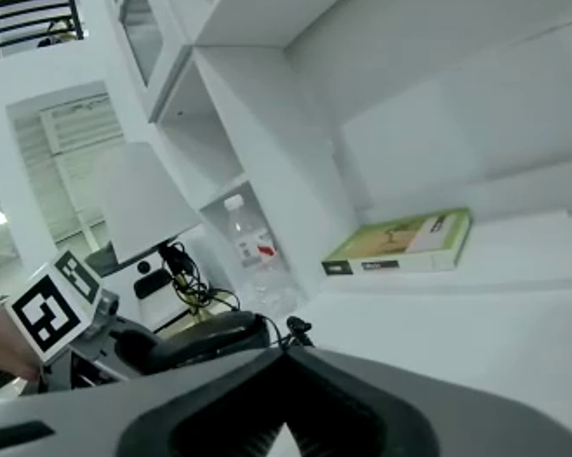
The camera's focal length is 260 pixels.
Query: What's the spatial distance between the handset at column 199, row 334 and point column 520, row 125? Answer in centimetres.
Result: 52.1 cm.
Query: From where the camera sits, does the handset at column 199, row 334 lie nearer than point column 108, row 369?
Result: Nope.
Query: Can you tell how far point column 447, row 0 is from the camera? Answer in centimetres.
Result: 29.1 cm.
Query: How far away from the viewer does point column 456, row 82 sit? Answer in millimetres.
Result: 348 mm.
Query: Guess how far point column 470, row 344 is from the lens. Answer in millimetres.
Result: 212 mm.
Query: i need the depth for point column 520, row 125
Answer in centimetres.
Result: 30.4 cm.
